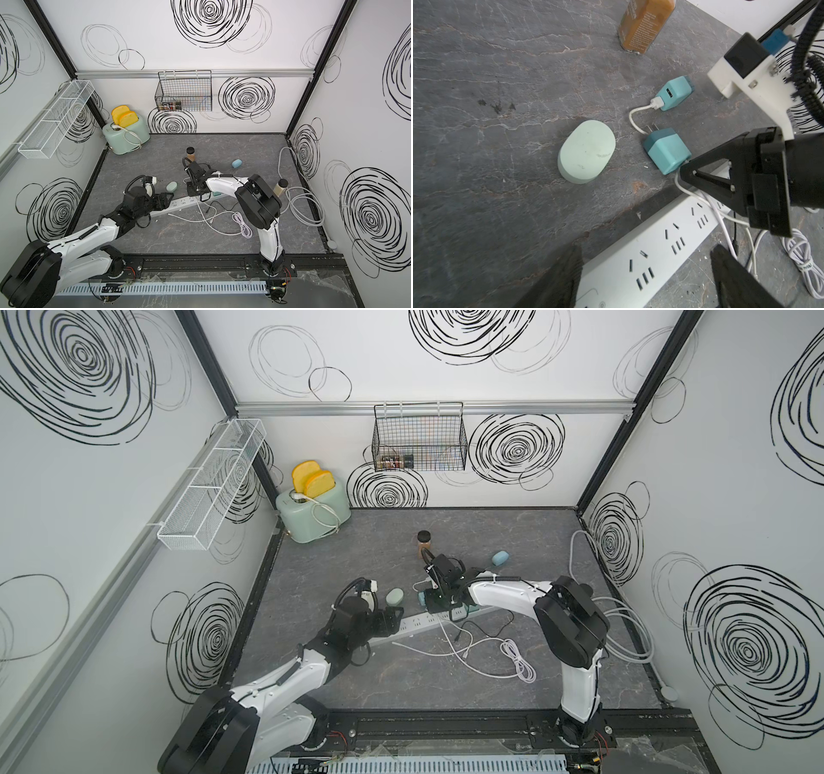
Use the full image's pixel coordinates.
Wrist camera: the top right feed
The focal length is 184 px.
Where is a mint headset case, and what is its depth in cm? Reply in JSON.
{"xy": [585, 156], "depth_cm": 16.0}
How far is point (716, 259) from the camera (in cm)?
8.7
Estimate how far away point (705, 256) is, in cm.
22.1
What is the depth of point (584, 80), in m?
0.219
